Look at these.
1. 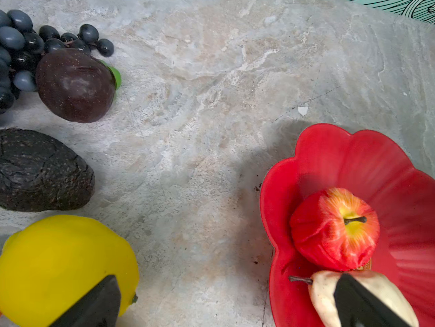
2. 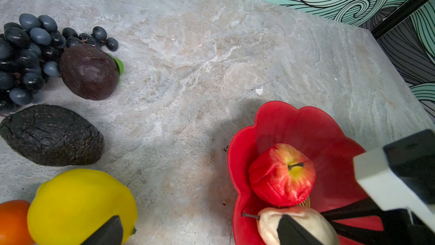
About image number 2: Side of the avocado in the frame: left.
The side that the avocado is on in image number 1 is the left.
